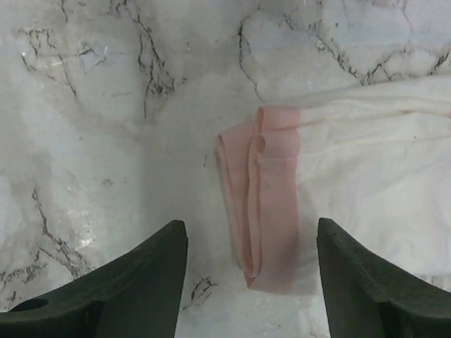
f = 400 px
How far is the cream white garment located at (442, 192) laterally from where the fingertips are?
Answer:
3 inches right
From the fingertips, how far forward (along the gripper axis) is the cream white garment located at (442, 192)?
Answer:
Approx. 1 inch
